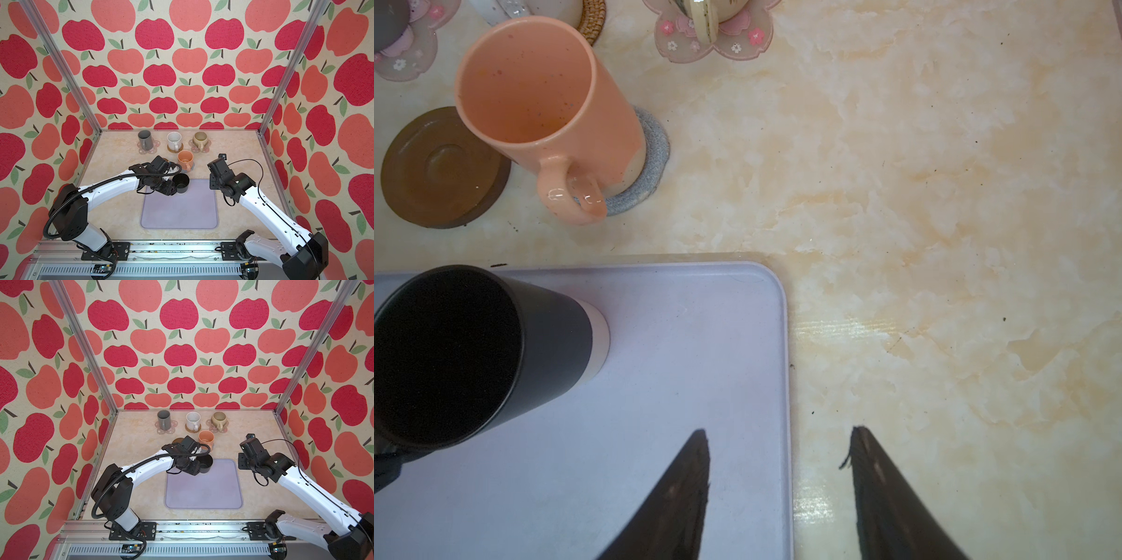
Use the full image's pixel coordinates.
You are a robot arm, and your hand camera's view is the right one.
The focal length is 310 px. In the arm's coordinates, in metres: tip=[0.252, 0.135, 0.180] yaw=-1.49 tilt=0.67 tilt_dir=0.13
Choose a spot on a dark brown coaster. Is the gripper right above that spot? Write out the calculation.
Dark brown coaster: at (443, 170)
Going straight down, the gripper lands at: (783, 378)
Error right in the picture ≈ -0.314 m
Error up in the picture ≈ 0.173 m
Picture right, in the arm's axes = (cos(yaw), sin(yaw)) = (cos(-1.49), sin(-1.49)) = (0.081, -0.997)
Picture up, in the arm's axes = (-sin(yaw), cos(yaw)) = (0.997, 0.081)
Move = error right × picture right + error up × picture up = -0.314 × (0.081, -0.997) + 0.173 × (0.997, 0.081) = (0.147, 0.327) m
Goal = tip + move = (0.252, 0.135) + (0.147, 0.327) = (0.399, 0.462) m
Length of the move = √(0.147² + 0.327²) = 0.359 m
Lined up (within 0.02 m)? 0.359 ≥ 0.02, so no
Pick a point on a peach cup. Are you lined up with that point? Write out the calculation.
Peach cup: at (544, 97)
Going straight down, the gripper lands at: (783, 378)
Error right in the picture ≈ -0.189 m
Error up in the picture ≈ 0.206 m
Picture right, in the arm's axes = (cos(yaw), sin(yaw)) = (cos(-1.49), sin(-1.49)) = (0.081, -0.997)
Picture up, in the arm's axes = (-sin(yaw), cos(yaw)) = (0.997, 0.081)
Move = error right × picture right + error up × picture up = -0.189 × (0.081, -0.997) + 0.206 × (0.997, 0.081) = (0.190, 0.205) m
Goal = tip + move = (0.252, 0.135) + (0.190, 0.205) = (0.442, 0.340) m
Length of the move = √(0.190² + 0.205²) = 0.280 m
Lined up (within 0.02 m)? 0.280 ≥ 0.02, so no
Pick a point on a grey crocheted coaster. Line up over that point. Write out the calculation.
Grey crocheted coaster: at (650, 156)
Going straight down, the gripper lands at: (783, 378)
Error right in the picture ≈ -0.121 m
Error up in the picture ≈ 0.184 m
Picture right, in the arm's axes = (cos(yaw), sin(yaw)) = (cos(-1.49), sin(-1.49)) = (0.081, -0.997)
Picture up, in the arm's axes = (-sin(yaw), cos(yaw)) = (0.997, 0.081)
Move = error right × picture right + error up × picture up = -0.121 × (0.081, -0.997) + 0.184 × (0.997, 0.081) = (0.174, 0.136) m
Goal = tip + move = (0.252, 0.135) + (0.174, 0.136) = (0.426, 0.271) m
Length of the move = √(0.174² + 0.136²) = 0.221 m
Lined up before moving (within 0.02 m)? 0.221 ≥ 0.02, so no
